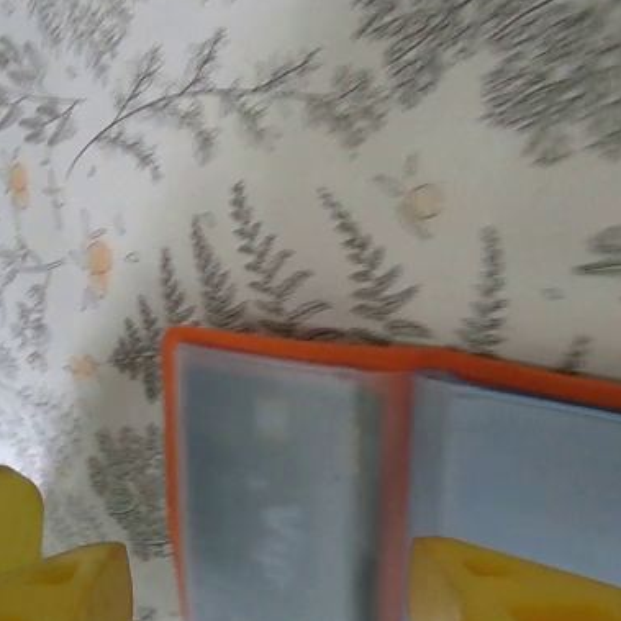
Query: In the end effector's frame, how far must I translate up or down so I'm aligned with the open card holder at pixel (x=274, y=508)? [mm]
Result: down 42 millimeters
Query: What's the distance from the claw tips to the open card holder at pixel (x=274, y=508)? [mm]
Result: about 75 millimeters
